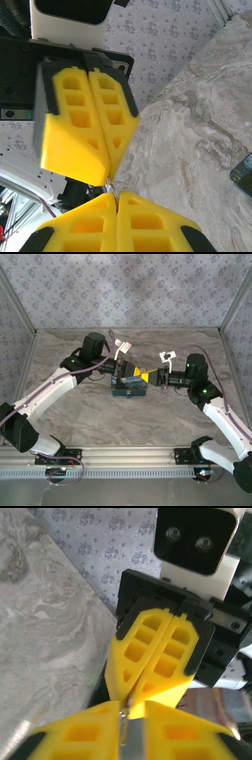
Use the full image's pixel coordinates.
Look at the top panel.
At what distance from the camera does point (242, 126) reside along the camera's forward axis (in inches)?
17.18

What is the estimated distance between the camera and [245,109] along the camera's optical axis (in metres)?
0.458

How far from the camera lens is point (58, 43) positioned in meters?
0.128

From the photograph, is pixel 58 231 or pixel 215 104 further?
pixel 215 104

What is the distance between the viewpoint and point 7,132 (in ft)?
2.271

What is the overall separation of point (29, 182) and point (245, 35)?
0.705 metres

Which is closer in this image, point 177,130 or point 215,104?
point 215,104

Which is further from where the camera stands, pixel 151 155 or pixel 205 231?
pixel 151 155

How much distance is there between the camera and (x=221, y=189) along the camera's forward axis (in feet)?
1.263

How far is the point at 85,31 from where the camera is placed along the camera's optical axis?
0.416 ft

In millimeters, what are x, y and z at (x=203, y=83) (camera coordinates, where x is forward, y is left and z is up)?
(613, -227, 124)

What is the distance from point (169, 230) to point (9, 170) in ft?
1.418

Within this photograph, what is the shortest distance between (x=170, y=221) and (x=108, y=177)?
0.037 m

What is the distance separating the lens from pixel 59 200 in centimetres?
45.5

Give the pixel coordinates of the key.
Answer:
(109, 185)

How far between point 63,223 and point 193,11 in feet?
2.844

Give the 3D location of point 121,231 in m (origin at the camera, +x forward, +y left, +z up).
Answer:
(0.061, 0.002, -0.032)

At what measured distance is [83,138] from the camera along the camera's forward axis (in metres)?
0.092
